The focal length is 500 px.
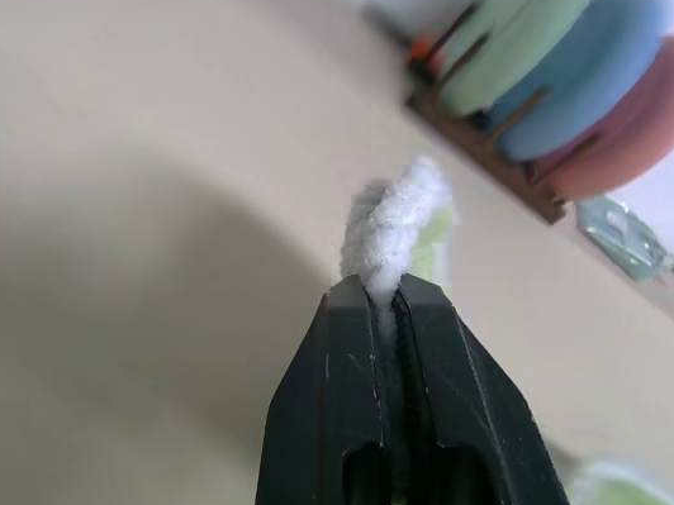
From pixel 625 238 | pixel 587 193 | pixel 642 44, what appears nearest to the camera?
pixel 642 44

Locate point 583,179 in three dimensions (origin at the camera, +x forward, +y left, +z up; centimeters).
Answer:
(47.6, -23.5, 7.0)

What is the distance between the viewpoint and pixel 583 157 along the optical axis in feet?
1.55

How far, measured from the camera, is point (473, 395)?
0.207 ft

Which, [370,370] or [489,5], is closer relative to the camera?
[370,370]

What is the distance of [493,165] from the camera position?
48.1 centimetres

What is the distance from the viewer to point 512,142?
1.546 ft

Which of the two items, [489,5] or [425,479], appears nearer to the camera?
[425,479]

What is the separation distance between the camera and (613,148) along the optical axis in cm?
44.6

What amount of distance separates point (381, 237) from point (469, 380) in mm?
33

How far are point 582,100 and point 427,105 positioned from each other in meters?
0.13

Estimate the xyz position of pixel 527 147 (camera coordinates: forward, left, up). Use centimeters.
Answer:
(46.2, -17.6, 9.7)

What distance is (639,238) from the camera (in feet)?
2.06

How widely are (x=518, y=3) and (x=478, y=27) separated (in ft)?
0.15

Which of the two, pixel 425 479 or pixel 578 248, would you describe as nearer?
pixel 425 479

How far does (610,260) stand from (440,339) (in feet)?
1.97

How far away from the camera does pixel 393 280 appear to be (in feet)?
0.28

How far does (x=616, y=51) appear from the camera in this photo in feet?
1.28

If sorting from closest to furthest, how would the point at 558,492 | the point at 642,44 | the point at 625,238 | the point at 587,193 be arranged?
the point at 558,492 → the point at 642,44 → the point at 587,193 → the point at 625,238

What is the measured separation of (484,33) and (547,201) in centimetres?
18.1

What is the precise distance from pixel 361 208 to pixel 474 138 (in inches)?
15.82

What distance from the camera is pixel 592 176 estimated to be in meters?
0.47

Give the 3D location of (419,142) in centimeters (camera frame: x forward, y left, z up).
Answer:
(42.7, -7.1, 9.4)
